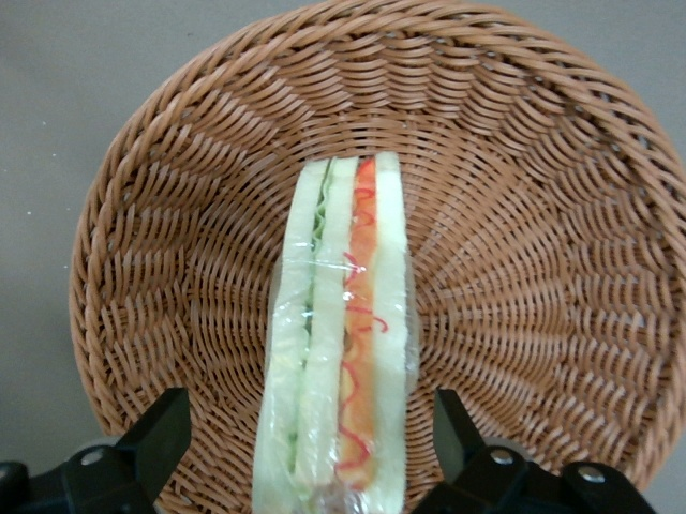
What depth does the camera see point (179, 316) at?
Approximately 237 mm
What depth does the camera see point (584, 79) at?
Approximately 162 mm
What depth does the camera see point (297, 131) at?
Approximately 212 mm
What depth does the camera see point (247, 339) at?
Approximately 236 mm
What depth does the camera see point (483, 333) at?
Approximately 230 mm
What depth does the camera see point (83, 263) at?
Approximately 192 mm
